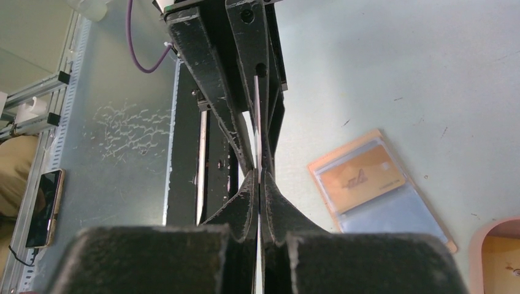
- In this image, is the orange-yellow VIP card at pixel (367,176) narrower than 2 centimetres?
- no
- Distance of the orange-yellow VIP card at pixel (367,176) from the lens?
- Depth: 32.2 centimetres.
- How long is the orange-yellow VIP card at pixel (367,176) at its longest point?
- About 8.8 centimetres.
